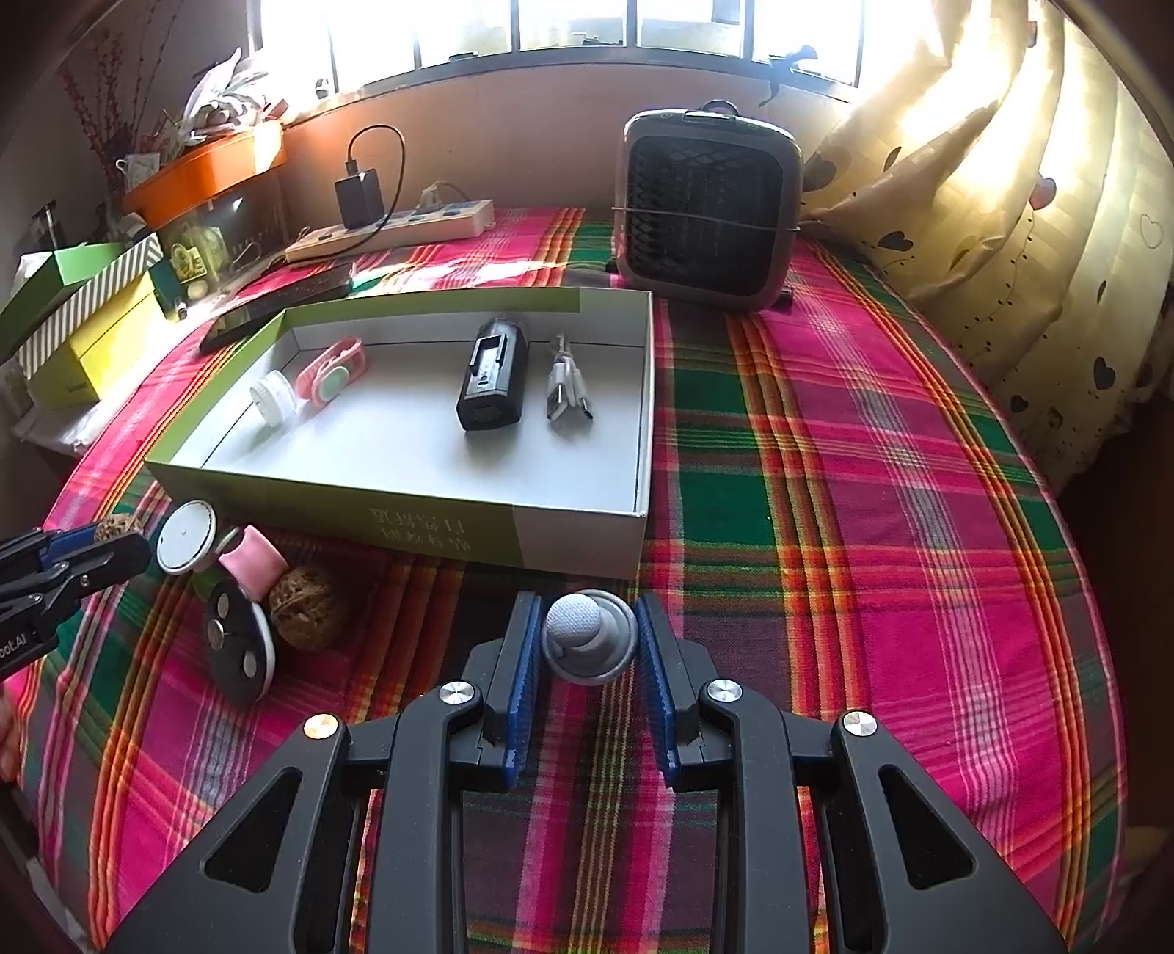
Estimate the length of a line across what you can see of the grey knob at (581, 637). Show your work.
Physical span ≈ 2.2 cm
Opposite edges: (542, 637), (636, 637)
Apparent span = 636 − 542 = 94 px
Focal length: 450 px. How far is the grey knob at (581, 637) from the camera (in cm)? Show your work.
Depth = focal length × physical span ÷ apparent span = 450 × 2.2 ÷ 94 = 10.5 cm
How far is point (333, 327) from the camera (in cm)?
24.7
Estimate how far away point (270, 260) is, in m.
0.47
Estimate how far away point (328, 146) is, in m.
0.43
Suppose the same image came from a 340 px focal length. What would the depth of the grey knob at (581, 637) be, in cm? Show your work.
Depth = focal length × physical span ÷ apparent span = 340 × 2.2 ÷ 94 = 8.0 cm
